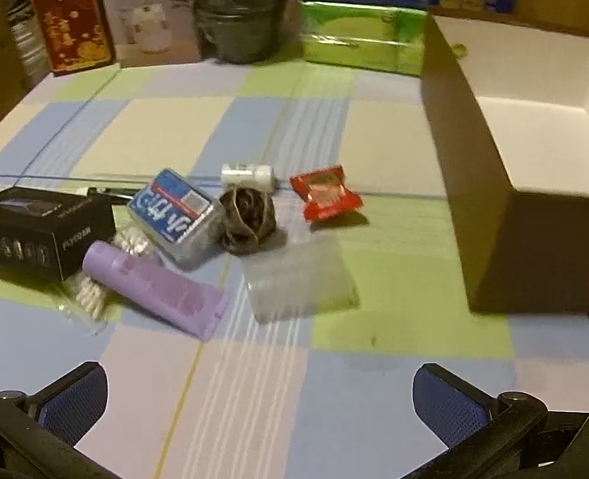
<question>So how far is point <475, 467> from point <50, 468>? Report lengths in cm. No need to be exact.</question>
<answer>7</answer>
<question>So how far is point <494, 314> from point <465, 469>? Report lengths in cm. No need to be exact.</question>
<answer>29</answer>
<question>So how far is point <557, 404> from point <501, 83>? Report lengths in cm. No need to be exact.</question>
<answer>42</answer>
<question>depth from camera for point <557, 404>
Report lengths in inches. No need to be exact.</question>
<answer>11</answer>
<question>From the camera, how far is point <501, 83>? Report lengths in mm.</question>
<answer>540</answer>
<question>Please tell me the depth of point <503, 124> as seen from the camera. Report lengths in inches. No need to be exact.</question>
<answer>20</answer>
